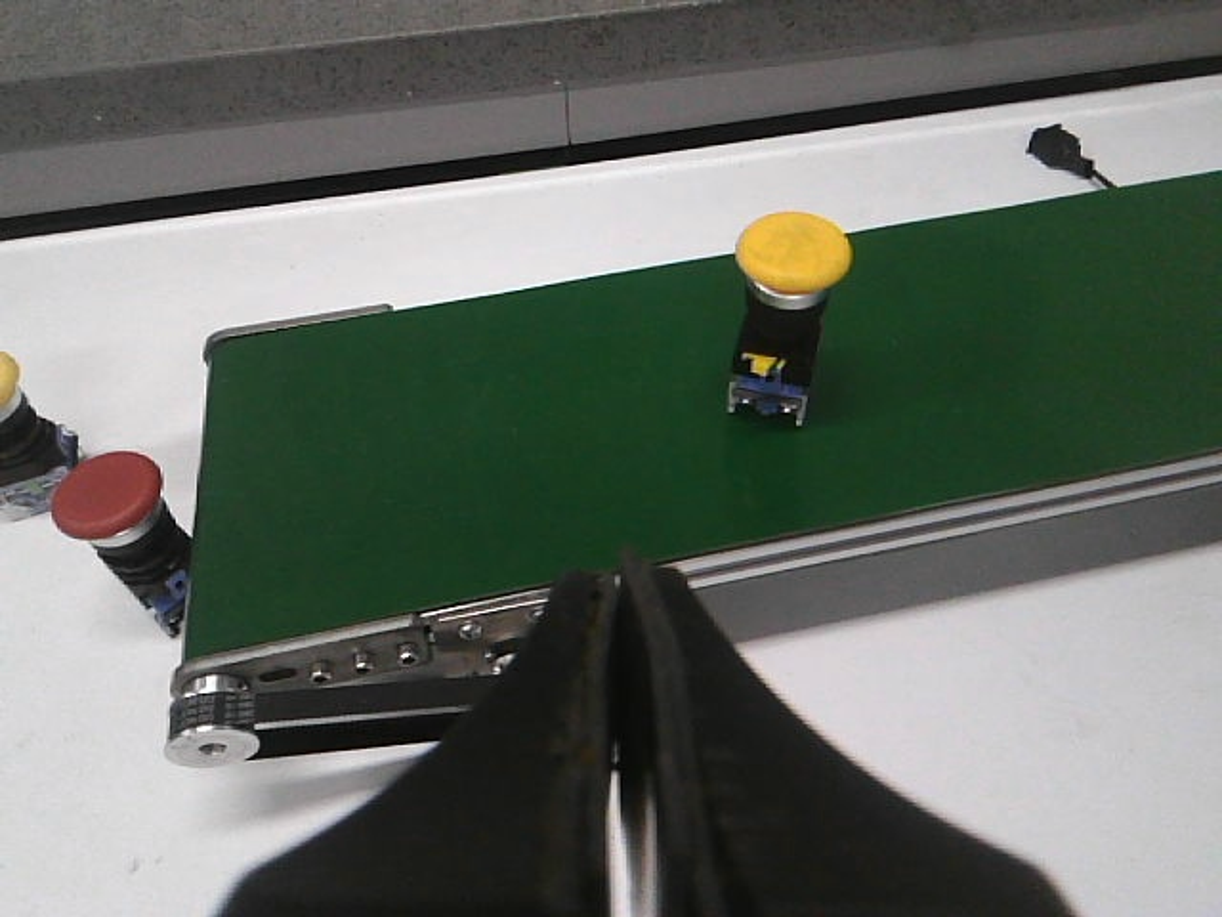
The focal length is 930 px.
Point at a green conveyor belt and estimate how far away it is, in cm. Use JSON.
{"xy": [413, 459], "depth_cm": 35.4}
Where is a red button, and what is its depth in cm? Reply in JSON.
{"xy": [107, 495], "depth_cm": 34.2}
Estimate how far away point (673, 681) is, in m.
0.09
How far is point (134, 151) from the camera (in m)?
0.53
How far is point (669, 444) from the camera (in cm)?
35.4
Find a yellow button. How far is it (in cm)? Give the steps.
Position in the image: (795, 253)
Endpoints: (736, 253), (850, 253)
Apparent span = 850 - 736 = 114 px
Actual span ≈ 3.7 cm
Depth = focal length * actual span / apparent span = 930 * 3.7 / 114 = 30.2 cm
